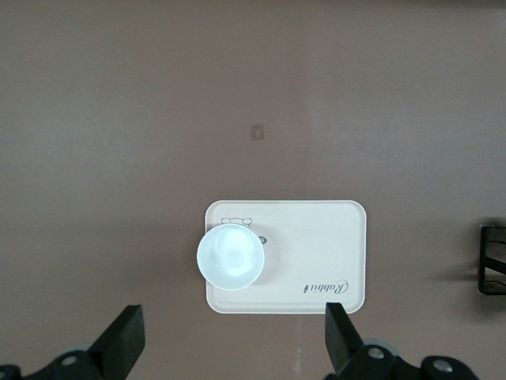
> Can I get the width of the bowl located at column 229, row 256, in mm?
I'd put it at 120 mm.
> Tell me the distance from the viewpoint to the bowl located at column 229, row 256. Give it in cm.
I'd say 58.1 cm.
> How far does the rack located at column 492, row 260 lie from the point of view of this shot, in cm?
About 56.2 cm from the camera.
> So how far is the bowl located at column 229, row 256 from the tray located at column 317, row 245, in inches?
I'd say 6.7 in.
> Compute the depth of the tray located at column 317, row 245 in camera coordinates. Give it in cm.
About 59.2 cm.
